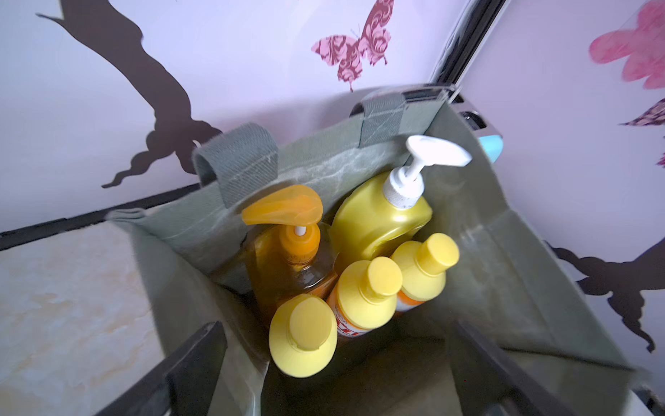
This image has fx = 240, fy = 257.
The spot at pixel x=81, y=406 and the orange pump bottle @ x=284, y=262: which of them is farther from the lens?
spot at pixel x=81, y=406

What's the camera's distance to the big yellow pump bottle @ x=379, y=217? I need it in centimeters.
24.6

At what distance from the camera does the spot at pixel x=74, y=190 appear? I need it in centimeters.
38.5

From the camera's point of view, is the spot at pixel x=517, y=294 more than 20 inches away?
no

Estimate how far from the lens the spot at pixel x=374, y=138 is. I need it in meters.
0.205

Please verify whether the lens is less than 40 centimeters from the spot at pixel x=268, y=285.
yes

